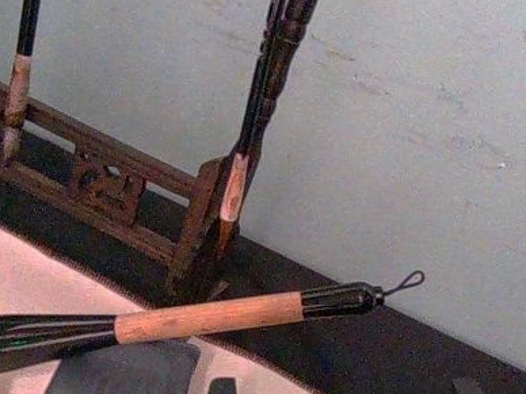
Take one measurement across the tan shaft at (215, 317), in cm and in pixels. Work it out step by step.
True span ~ 8.0 cm
Opposite edges: (116, 331), (301, 306)
Span in the image = sqrt((301 - 116)**2 + (331 - 306)**2) = 187 px
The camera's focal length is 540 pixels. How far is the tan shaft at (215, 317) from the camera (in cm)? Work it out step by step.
Depth = focal length * true span / span in the image = 540 * 8.0 / 187 = 23.1 cm
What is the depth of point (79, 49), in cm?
47.5
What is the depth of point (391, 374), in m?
0.38
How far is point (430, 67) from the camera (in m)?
0.40
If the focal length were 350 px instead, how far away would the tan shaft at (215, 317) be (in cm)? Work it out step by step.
Depth = focal length * true span / span in the image = 350 * 8.0 / 187 = 15.0 cm
